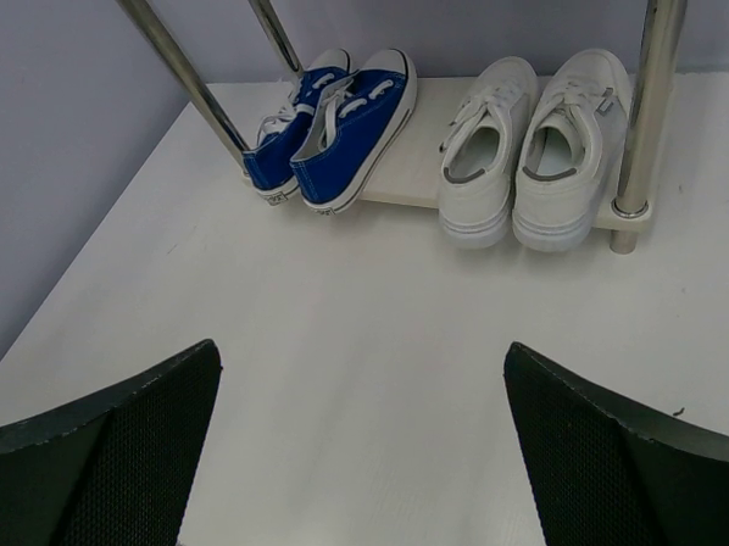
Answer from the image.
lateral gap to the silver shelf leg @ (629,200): Right: 232 mm.
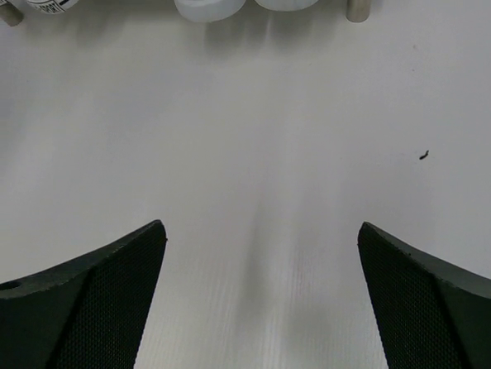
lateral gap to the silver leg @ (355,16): Right: 96 mm.
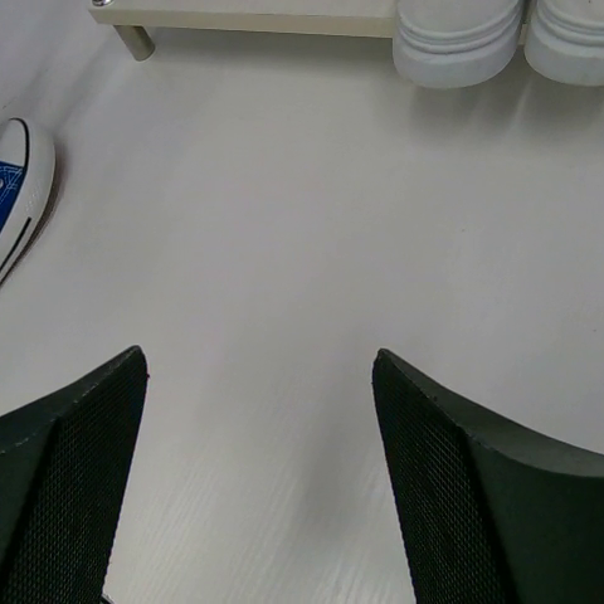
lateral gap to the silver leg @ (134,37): Left: 127 mm.
